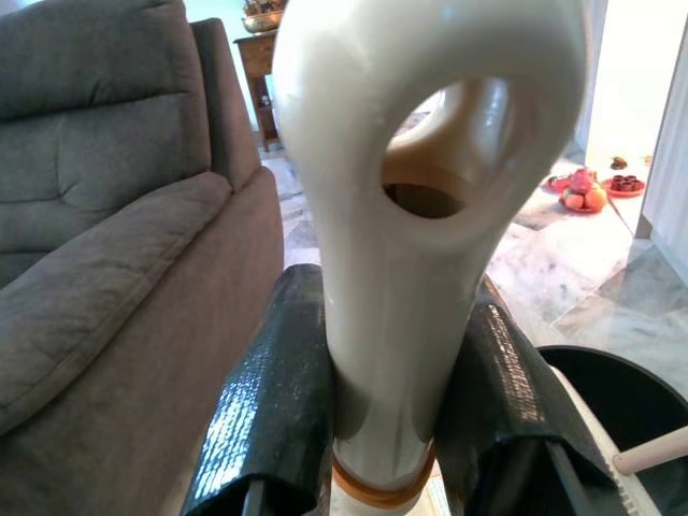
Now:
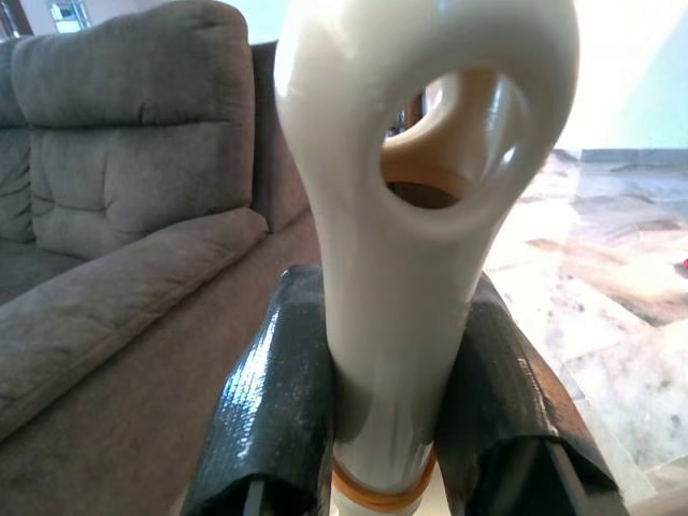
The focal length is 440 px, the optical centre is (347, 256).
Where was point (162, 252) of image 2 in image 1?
[152, 213]
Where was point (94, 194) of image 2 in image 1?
[46, 182]
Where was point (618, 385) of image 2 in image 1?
[522, 275]
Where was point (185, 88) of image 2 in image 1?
[140, 65]
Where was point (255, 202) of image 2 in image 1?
[214, 166]
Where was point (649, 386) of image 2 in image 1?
[542, 270]
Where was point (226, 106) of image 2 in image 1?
[181, 79]
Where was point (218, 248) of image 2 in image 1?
[200, 205]
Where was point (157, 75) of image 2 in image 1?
[109, 55]
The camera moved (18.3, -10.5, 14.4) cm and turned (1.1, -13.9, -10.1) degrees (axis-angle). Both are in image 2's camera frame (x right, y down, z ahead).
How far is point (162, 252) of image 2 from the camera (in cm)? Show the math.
In image 1: (152, 213)
Lens distortion: small
Corrected for the turn = (152, 213) rotated by (-1.1, 13.9, 10.1) degrees = (278, 202)
Shift in x = 278 − 162 = 116 px
Pixels from centre = 278 − 347 = -69 px
Depth = (focal length × move right − pixels from centre × move ahead) ÷ shift = (440 × 18.3 − (-69) × 14.4) ÷ 116 = (8052 − (-993.6)) ÷ 116 = 9045.6 ÷ 116 = 78.0 cm
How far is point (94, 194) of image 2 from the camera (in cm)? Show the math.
In image 1: (46, 182)
Lens distortion: small
Corrected for the turn = (46, 182) rotated by (-1.1, 13.9, 10.1) degrees = (197, 162)
Shift in x = 197 − 94 = 103 px
Pixels from centre = 197 − 347 = -150 px
Depth = (focal length × move right − pixels from centre × move ahead) ÷ shift = (440 × 18.3 − (-150) × 14.4) ÷ 103 = (8052 − (-2160)) ÷ 103 = 10212 ÷ 103 = 99.1 cm
